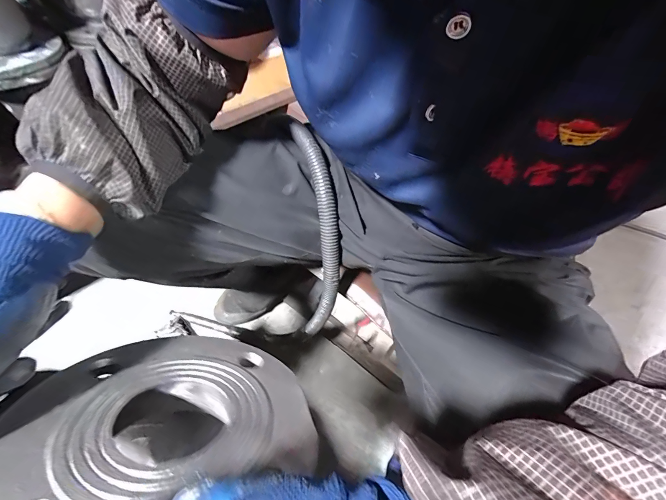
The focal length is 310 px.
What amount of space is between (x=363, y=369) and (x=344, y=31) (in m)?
0.559

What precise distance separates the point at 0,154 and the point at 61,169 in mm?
617

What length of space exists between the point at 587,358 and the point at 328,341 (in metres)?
0.458

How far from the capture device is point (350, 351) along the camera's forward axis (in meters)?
0.628

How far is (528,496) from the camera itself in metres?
0.114

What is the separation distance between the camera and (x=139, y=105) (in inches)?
9.49

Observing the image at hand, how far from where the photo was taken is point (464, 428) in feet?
0.791

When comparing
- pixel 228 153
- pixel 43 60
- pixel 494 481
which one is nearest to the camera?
pixel 494 481

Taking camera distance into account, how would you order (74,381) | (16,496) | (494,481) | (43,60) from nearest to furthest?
(494,481) < (16,496) < (74,381) < (43,60)

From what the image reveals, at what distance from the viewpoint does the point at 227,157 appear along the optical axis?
352mm

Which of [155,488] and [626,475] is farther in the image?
[155,488]

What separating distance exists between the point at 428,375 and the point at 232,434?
0.174 meters

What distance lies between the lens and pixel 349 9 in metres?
0.179

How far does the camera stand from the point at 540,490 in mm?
120

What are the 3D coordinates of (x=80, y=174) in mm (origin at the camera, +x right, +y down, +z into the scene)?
(-179, -54, 223)

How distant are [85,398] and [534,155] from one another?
0.297 meters

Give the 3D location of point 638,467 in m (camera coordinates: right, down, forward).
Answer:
(0.124, 0.088, 0.128)

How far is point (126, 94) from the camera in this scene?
0.234 meters

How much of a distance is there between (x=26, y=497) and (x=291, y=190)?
298 millimetres

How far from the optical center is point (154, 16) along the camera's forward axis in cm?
22.2

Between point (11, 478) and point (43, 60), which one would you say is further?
point (43, 60)

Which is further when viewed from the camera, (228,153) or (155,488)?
(228,153)

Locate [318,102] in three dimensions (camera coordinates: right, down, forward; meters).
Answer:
(-0.011, -0.108, 0.231)
